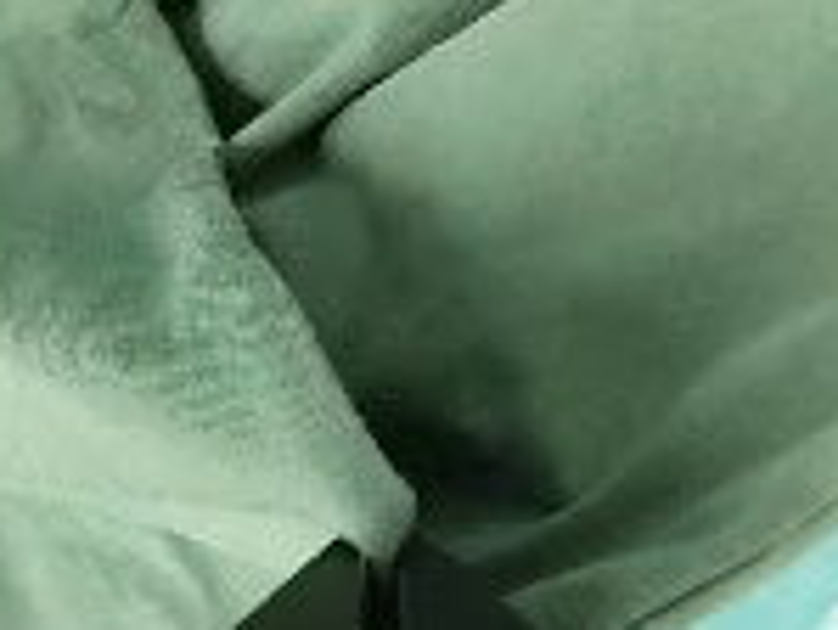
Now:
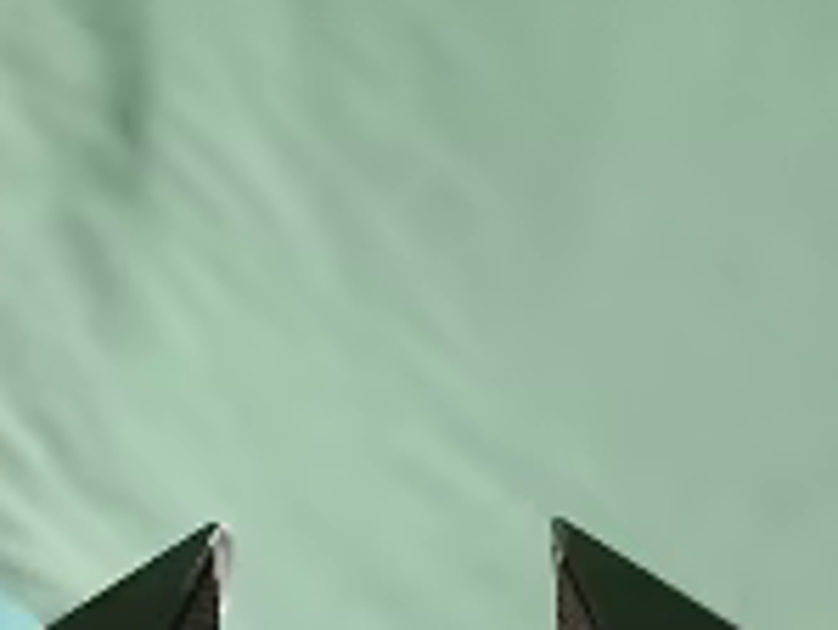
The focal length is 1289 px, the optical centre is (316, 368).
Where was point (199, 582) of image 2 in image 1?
on the gripper
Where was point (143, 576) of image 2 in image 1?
on the gripper
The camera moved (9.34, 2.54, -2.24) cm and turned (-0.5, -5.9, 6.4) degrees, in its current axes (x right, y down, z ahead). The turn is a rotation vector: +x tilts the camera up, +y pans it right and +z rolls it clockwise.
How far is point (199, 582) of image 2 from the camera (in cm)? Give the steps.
Match in image 1: it moves with the camera, so can't triangulate
Depth by eye ~ 14.9 cm
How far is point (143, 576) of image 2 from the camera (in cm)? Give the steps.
Match in image 1: it moves with the camera, so can't triangulate
Depth by eye ~ 14.8 cm
